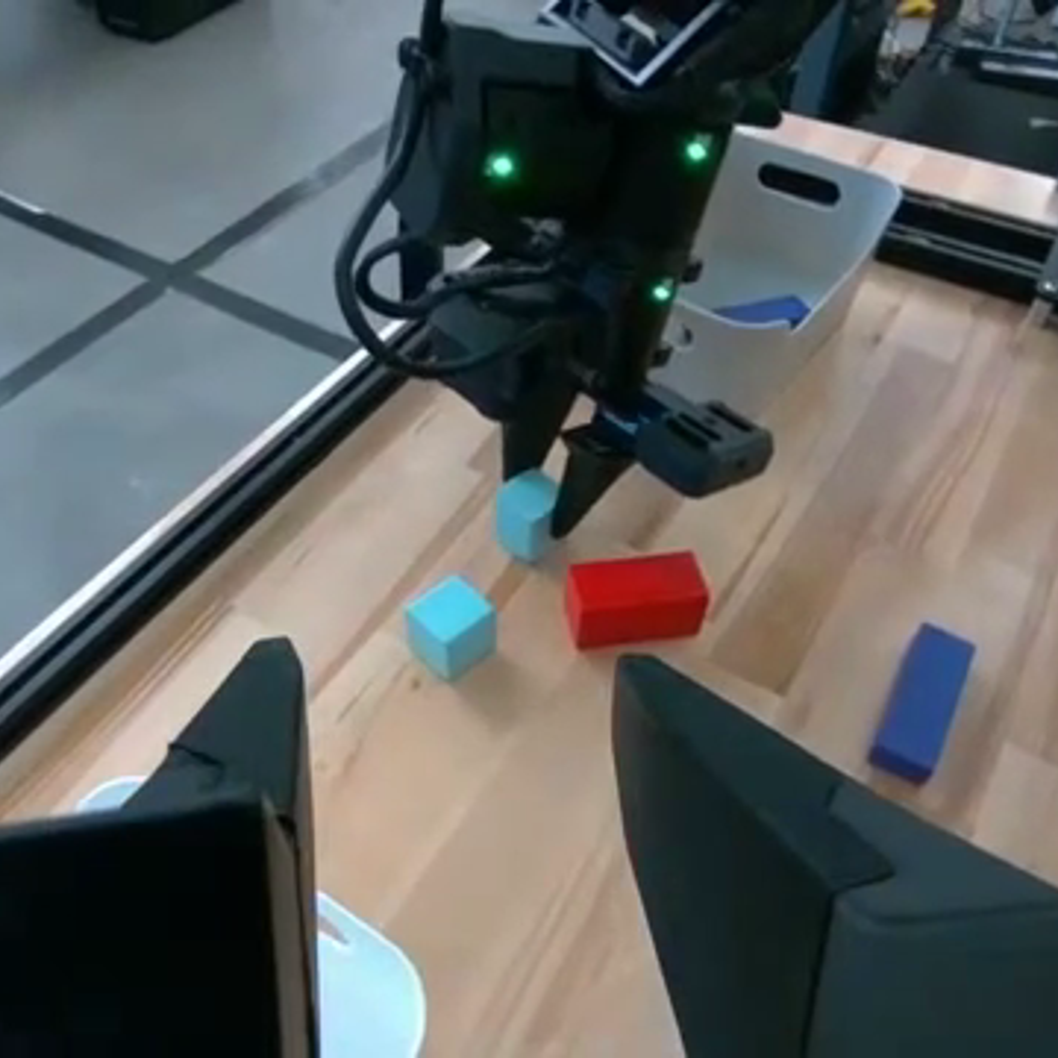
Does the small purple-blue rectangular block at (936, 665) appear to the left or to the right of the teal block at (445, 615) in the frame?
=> right
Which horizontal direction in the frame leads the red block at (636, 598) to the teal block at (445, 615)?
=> left
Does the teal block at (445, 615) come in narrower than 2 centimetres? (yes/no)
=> no
